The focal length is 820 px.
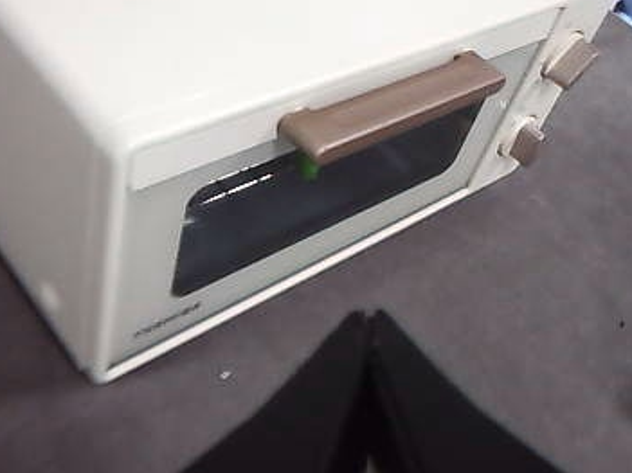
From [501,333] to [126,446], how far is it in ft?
0.838

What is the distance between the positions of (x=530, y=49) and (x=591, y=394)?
0.765ft

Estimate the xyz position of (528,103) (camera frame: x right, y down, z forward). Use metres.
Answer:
(0.146, -0.091, 0.549)

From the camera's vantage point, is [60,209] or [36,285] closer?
[60,209]

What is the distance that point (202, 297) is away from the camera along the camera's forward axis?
1.496 feet

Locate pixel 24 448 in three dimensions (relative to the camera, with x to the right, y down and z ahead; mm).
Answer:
(-150, 109, 444)

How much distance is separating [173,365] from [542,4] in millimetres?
301

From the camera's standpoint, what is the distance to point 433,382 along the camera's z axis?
0.342ft

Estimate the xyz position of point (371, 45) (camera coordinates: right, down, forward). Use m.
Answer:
(0.027, -0.093, 0.390)

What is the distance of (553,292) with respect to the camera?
59.8 centimetres

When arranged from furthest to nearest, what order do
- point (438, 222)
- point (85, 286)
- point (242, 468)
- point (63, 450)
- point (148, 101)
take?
1. point (438, 222)
2. point (63, 450)
3. point (85, 286)
4. point (148, 101)
5. point (242, 468)

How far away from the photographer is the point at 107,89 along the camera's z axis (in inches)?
12.99

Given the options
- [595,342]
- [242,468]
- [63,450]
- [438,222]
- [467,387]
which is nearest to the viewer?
[242,468]

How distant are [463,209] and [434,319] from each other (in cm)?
11.4

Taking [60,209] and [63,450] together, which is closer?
[60,209]

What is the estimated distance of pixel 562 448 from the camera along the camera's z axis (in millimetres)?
513

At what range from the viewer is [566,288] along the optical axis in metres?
0.604

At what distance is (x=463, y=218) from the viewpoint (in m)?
0.628

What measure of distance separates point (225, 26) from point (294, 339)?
22.2 centimetres

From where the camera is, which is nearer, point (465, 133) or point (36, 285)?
point (36, 285)

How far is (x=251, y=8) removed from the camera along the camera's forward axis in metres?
0.386

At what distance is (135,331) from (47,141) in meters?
0.118

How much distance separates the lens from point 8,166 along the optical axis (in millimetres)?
417
